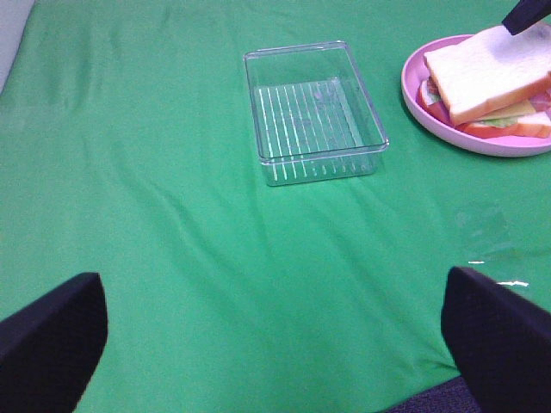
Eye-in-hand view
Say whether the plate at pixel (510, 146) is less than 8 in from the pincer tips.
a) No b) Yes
a)
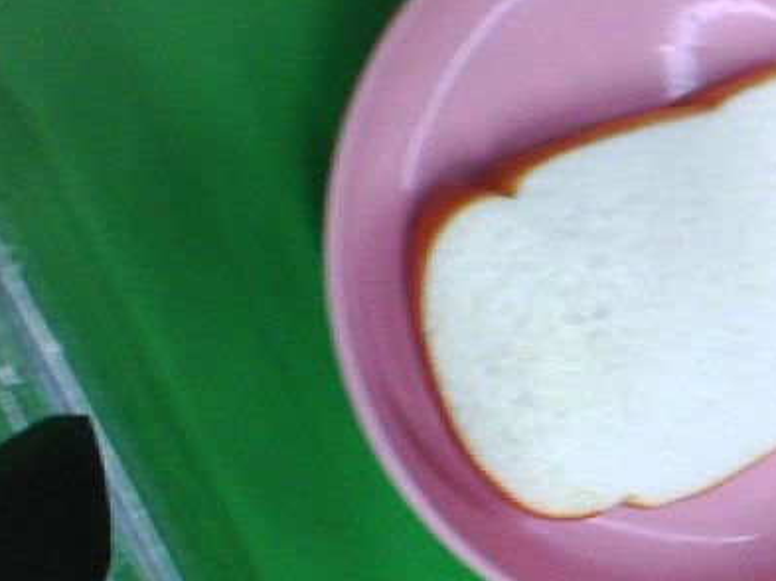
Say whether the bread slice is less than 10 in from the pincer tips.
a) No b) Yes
b)
